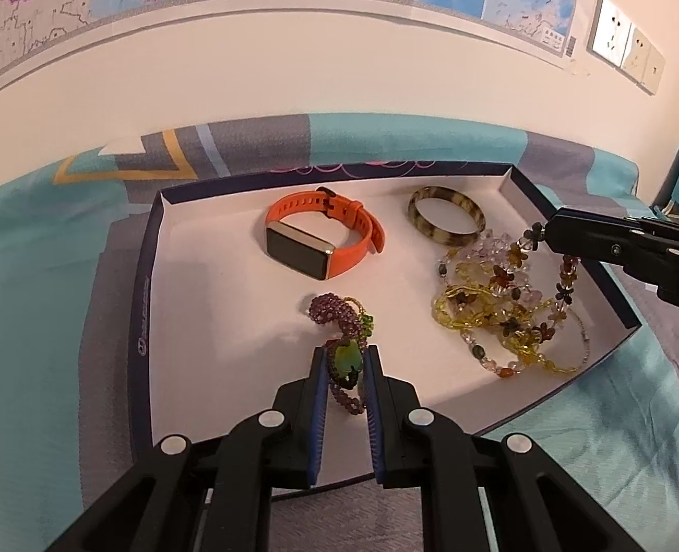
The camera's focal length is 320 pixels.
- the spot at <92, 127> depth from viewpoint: 0.195 m
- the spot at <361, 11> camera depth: 0.193 m
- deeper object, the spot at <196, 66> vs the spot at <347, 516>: the spot at <196, 66>
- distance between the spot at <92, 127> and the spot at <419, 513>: 0.353 m
